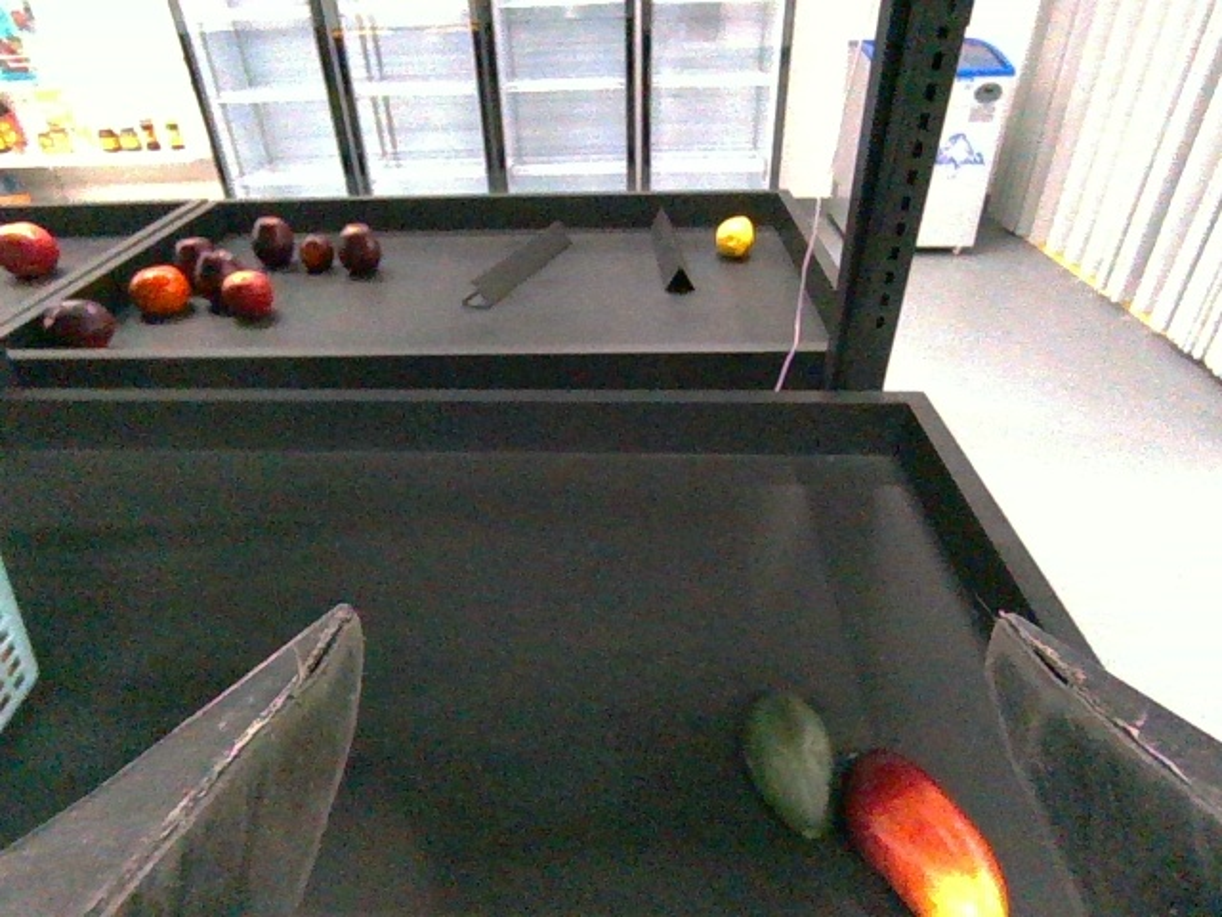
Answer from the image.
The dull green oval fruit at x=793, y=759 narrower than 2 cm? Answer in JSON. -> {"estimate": false}
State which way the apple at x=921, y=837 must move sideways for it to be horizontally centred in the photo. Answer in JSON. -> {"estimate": "left"}
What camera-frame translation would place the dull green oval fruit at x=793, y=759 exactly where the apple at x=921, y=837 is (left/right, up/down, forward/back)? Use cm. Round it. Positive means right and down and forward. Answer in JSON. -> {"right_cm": 6, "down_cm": 3, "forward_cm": -5}
